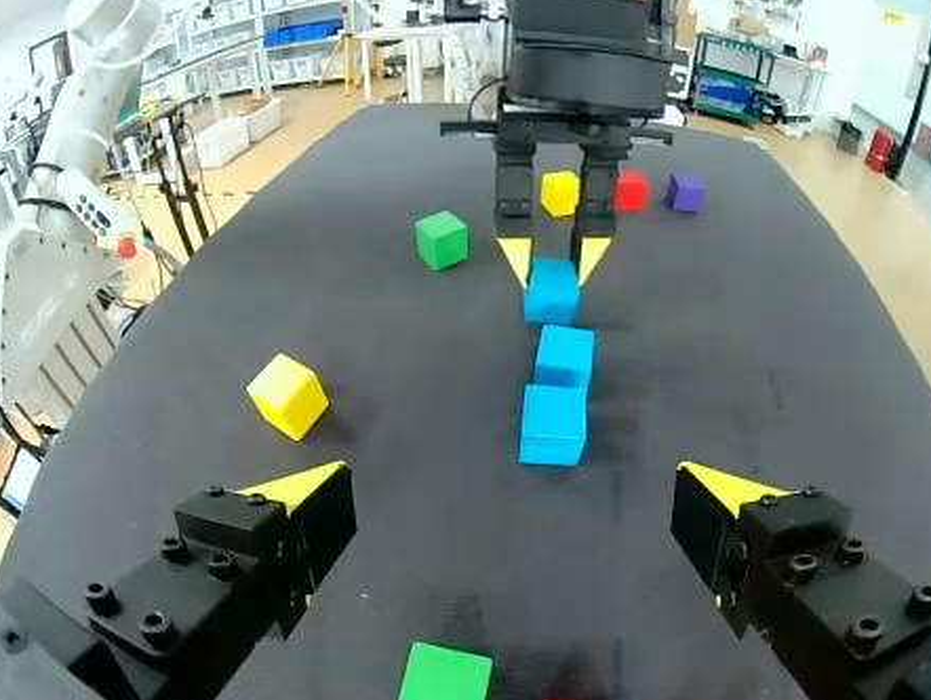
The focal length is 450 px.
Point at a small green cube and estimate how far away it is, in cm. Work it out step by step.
Location: (443, 235)
Endpoints: (434, 216), (452, 264)
Apparent size = √((452 - 434)² + (264 - 216)²) = 51 px
Physical size ≈ 3.9 cm
Depth = focal length · physical size / apparent size = 450 · 3.9 / 51 = 34.4 cm
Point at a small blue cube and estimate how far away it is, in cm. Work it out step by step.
Location: (550, 412)
Endpoints: (551, 464), (557, 388)
Apparent size = √((557 - 551)² + (464 - 388)²) = 76 px
Physical size ≈ 3.9 cm
Depth = focal length · physical size / apparent size = 450 · 3.9 / 76 = 23.1 cm
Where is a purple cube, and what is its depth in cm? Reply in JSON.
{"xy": [687, 192], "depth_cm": 42.0}
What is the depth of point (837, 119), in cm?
372.8
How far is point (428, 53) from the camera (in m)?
3.39
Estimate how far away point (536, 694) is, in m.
0.13
